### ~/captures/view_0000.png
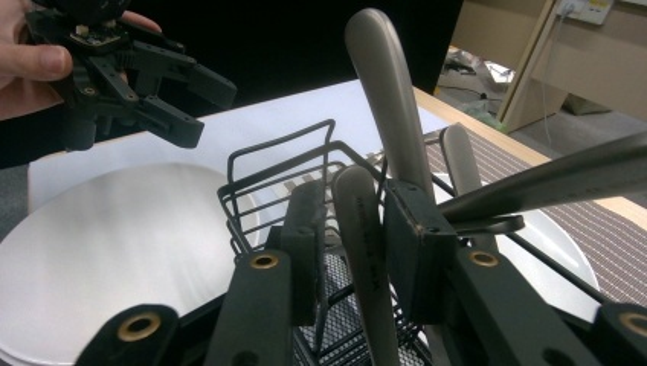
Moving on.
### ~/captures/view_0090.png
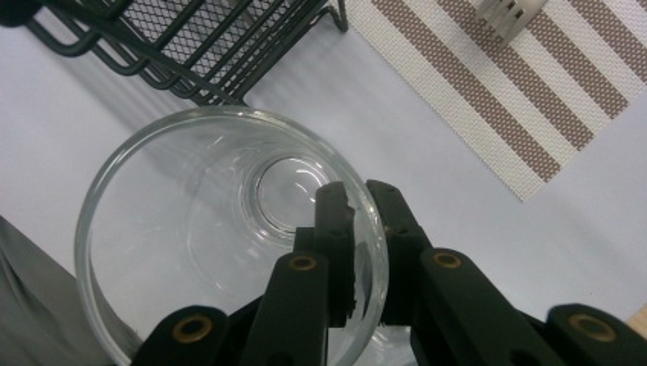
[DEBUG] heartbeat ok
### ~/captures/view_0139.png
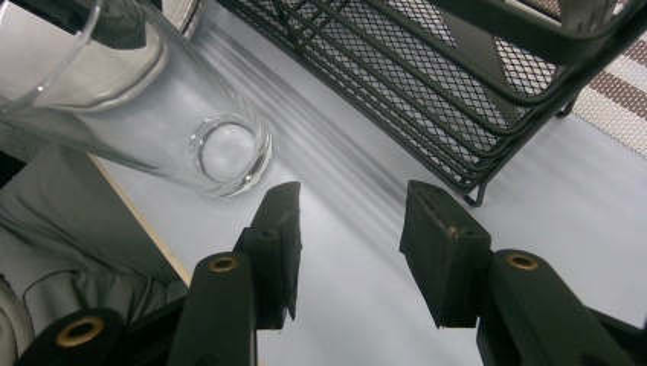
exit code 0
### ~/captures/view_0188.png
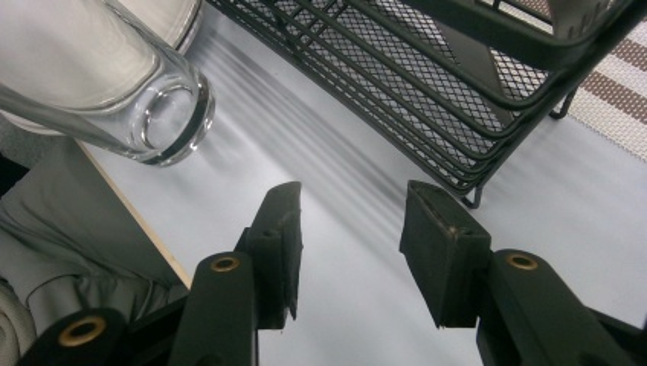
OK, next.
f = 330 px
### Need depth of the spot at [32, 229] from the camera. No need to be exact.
28 cm

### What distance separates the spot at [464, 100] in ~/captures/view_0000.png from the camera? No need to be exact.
206 cm

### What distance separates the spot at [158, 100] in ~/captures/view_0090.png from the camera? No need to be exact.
17 cm

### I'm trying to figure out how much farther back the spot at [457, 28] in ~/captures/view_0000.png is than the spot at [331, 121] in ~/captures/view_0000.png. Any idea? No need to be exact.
131 cm

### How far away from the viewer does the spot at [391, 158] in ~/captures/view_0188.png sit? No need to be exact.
18 cm

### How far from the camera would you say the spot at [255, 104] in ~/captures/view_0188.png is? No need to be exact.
21 cm

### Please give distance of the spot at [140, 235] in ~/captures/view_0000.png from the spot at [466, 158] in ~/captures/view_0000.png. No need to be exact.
28 cm

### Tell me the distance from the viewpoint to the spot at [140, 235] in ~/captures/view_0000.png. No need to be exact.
29 cm

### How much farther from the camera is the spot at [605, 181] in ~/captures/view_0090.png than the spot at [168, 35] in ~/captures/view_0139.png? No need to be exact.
5 cm

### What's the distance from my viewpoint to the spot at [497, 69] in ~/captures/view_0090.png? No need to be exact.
17 cm

